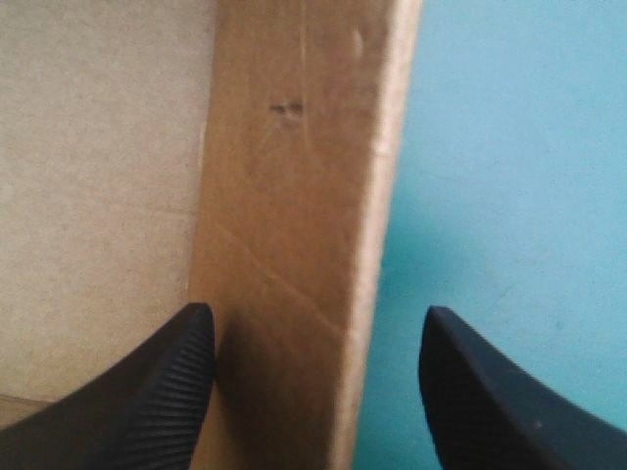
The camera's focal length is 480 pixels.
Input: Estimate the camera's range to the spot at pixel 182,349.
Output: The camera is 9.6 cm from the spot at pixel 182,349.
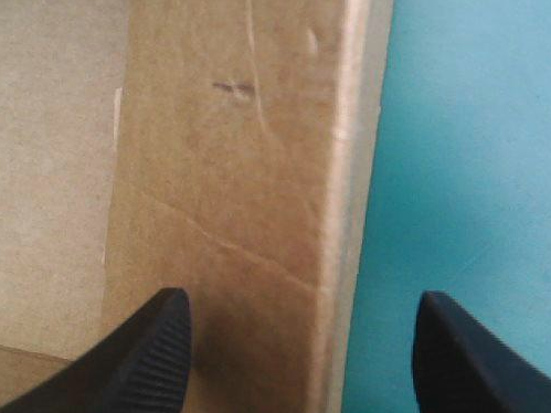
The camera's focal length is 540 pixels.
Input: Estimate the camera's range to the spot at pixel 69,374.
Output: The camera is 8.5 cm from the spot at pixel 69,374.
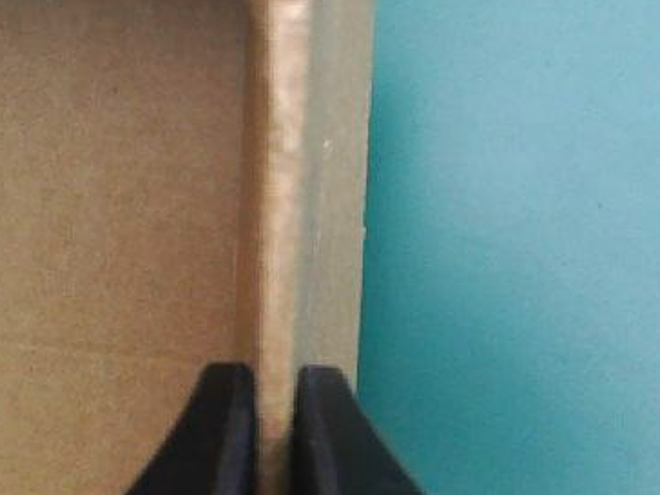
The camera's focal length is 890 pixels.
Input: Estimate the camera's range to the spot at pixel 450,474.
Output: The camera is 23.3 cm from the spot at pixel 450,474.
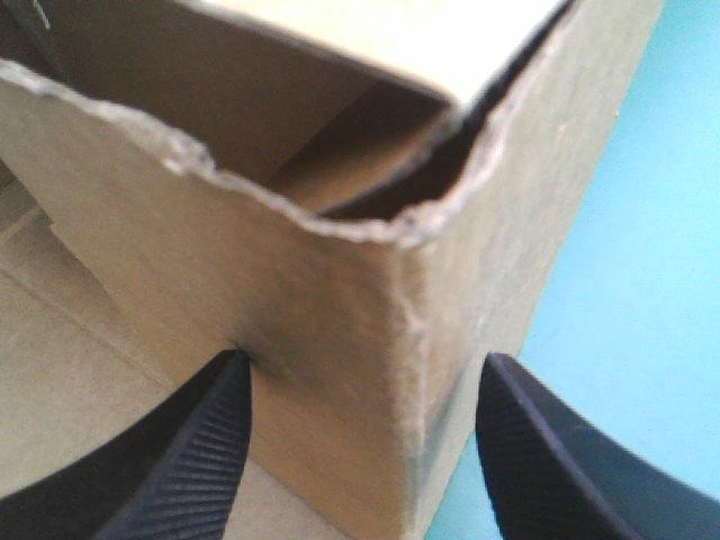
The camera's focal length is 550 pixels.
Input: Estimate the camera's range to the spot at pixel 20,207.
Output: The camera is 29.7 cm from the spot at pixel 20,207.
